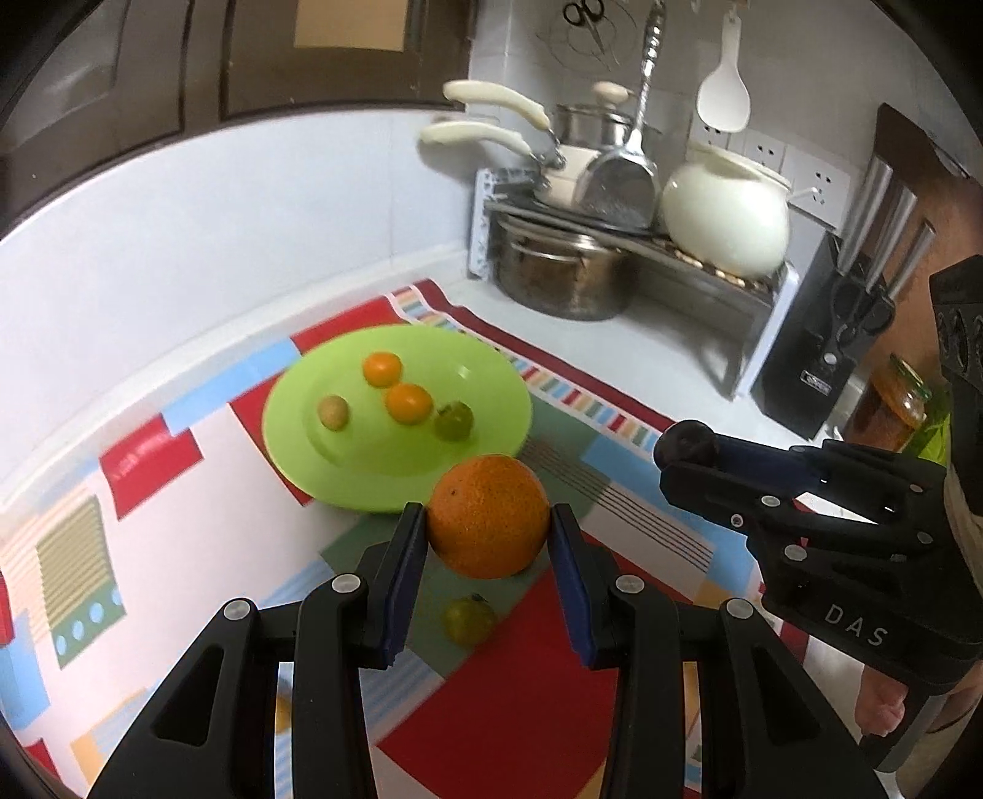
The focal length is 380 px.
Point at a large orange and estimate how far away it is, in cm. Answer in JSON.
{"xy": [489, 506], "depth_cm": 10.3}
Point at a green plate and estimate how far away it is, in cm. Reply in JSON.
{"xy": [380, 464], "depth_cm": 26.1}
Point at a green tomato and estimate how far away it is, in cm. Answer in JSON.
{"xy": [469, 619], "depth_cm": 17.0}
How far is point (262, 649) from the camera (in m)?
0.058
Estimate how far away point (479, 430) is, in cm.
28.9
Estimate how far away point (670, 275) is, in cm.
51.7
